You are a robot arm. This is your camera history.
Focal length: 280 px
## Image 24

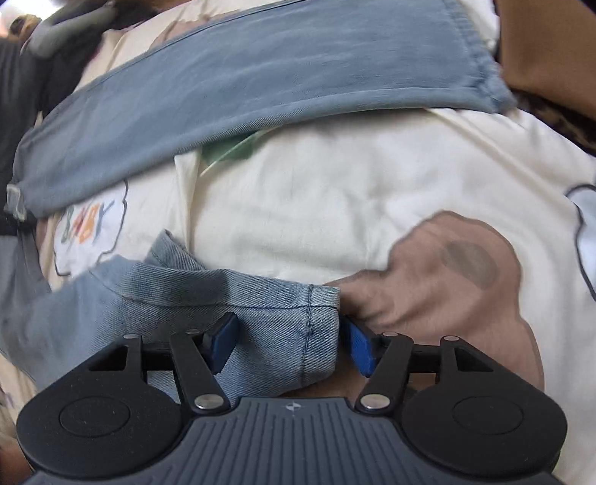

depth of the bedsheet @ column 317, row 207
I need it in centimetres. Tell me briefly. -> I'd estimate 19.5 cm.
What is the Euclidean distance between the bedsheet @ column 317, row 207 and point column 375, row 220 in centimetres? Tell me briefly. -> Somewhere around 4.1 cm.
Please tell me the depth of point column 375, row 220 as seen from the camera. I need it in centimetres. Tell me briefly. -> The depth is 17.8 cm.
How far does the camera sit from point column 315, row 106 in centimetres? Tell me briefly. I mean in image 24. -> Close to 20.9 cm.
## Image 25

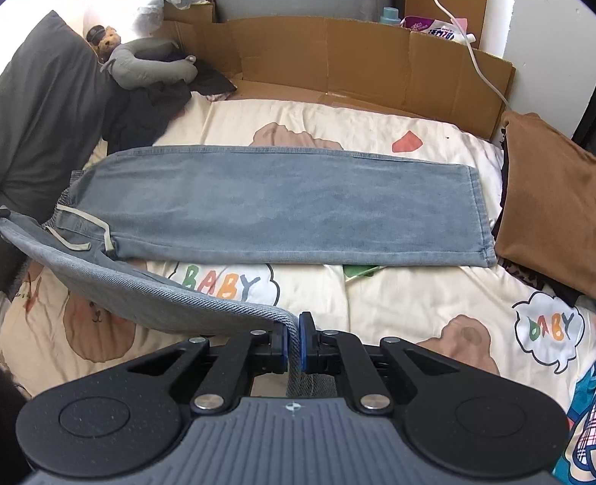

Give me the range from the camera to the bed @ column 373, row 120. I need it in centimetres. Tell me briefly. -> Somewhere near 57.3 cm.
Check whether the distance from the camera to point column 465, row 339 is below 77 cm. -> Yes
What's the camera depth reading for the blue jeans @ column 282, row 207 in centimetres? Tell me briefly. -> Depth: 46.1 cm.
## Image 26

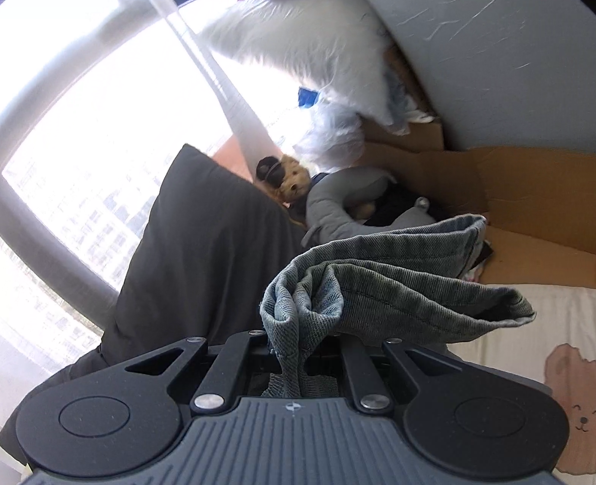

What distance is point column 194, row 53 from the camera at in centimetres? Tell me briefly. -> I'd say 51.5 cm.
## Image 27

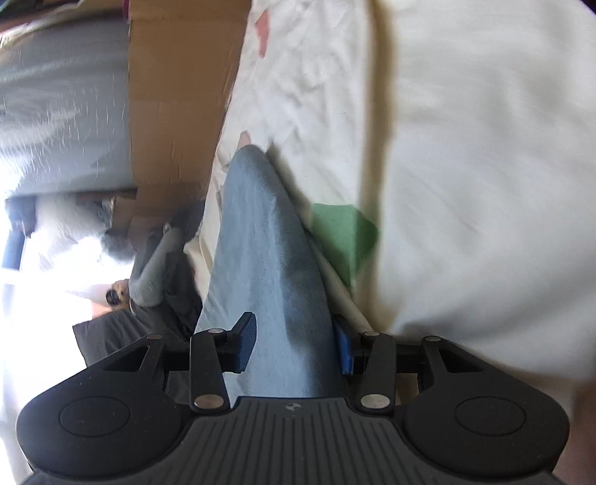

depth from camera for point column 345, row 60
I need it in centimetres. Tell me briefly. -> The camera is 13.1 cm from point column 345, row 60.
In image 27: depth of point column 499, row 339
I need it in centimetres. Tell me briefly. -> The camera is 6.8 cm from point column 499, row 339.
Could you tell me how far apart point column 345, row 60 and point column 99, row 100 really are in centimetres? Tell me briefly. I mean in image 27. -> Approximately 60.9 cm.
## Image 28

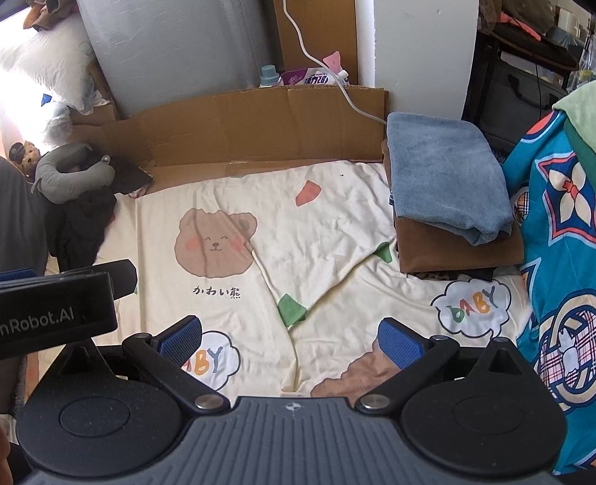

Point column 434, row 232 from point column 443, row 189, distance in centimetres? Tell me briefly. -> About 8.2 cm apart.
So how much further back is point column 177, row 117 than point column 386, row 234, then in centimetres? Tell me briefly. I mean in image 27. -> That's about 41.8 cm.
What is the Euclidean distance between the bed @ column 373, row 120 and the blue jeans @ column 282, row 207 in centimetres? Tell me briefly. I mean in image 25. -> Roughly 30.9 cm in a straight line.
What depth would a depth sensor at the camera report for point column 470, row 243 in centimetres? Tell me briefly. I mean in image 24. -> Roughly 15.0 cm.
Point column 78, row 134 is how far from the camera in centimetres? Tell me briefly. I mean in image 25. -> I'd say 56.1 cm.
